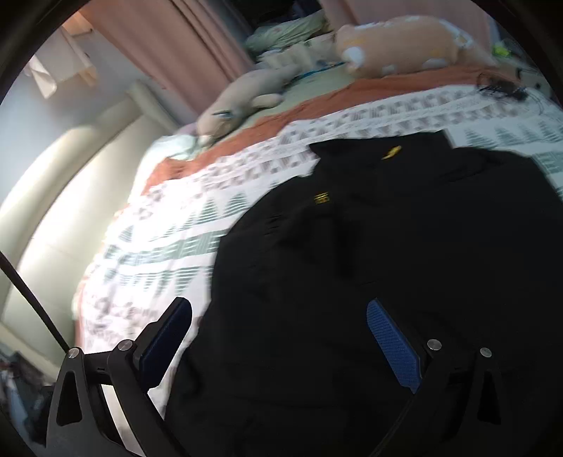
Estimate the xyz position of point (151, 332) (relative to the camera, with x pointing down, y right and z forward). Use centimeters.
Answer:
(3.7, -4.8, 6.9)

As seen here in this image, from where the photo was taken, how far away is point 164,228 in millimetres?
608

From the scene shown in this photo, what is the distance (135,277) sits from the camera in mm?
515

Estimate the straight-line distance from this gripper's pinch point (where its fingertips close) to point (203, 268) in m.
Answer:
0.31

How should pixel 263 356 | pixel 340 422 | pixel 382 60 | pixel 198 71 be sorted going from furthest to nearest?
pixel 198 71, pixel 382 60, pixel 263 356, pixel 340 422

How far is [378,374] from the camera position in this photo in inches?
6.13

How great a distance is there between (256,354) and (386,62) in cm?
82.7

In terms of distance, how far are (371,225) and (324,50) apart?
124.0 centimetres

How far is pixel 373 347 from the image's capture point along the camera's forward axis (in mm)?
176

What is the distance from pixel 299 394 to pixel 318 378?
25 millimetres

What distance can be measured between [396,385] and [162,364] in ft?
0.61

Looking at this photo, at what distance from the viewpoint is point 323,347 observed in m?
0.20

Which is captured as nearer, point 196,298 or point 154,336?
point 154,336

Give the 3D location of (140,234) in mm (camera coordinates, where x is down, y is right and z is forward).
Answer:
(-6, -448, 626)

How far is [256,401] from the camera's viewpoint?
0.585 ft

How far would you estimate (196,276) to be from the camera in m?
0.40

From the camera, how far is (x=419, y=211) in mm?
251

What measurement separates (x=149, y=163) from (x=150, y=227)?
53.6cm

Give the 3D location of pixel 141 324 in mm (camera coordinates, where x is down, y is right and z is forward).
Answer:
(190, -294, 382)

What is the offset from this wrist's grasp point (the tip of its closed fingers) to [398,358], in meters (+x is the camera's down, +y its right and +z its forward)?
(0.009, 0.043, -0.065)

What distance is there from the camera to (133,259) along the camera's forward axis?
1.886 ft

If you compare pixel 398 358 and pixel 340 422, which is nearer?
pixel 398 358

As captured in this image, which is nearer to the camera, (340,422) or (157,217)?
(340,422)

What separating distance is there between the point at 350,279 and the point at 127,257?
2.114 feet

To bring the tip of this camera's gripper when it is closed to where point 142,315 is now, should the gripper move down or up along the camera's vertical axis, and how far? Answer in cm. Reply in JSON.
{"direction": "down", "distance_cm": 13.8}

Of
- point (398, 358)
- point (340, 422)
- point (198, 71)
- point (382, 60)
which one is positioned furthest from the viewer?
point (198, 71)

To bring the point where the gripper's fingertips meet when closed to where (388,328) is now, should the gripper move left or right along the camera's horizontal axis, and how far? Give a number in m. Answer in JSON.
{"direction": "right", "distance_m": 0.044}
